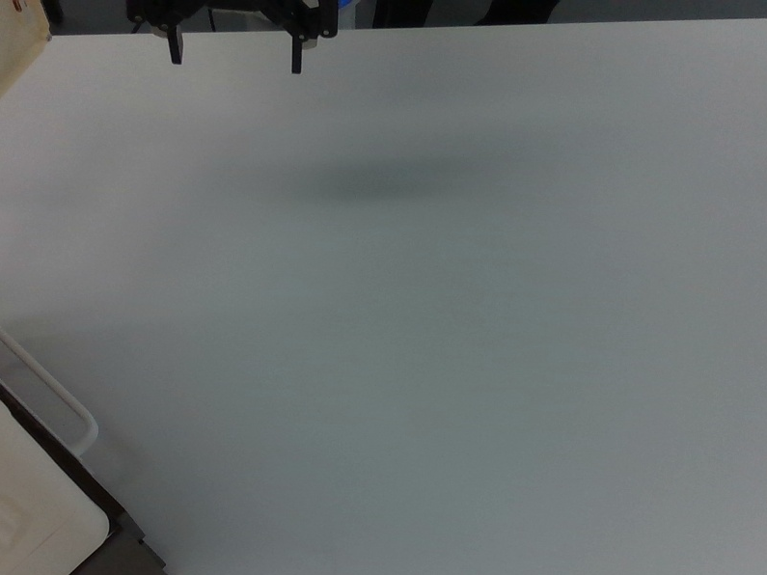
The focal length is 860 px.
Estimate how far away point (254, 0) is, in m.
0.600
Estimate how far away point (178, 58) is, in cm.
66.7
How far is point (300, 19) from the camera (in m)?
0.639
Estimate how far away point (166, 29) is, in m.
0.637
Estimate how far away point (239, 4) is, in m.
0.615
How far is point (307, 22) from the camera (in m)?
0.637
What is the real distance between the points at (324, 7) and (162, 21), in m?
0.121
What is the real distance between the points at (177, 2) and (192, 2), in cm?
1.6
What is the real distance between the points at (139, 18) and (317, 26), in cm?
13.0
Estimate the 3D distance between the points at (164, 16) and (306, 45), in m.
0.106
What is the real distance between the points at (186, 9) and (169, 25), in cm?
2.8
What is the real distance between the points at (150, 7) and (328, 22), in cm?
13.0
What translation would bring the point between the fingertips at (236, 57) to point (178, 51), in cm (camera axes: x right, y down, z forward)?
-4.2, 0.2, -1.9
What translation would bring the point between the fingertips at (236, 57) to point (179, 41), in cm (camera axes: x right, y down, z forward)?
-4.0, -0.5, -2.1
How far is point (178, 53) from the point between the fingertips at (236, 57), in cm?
4.6
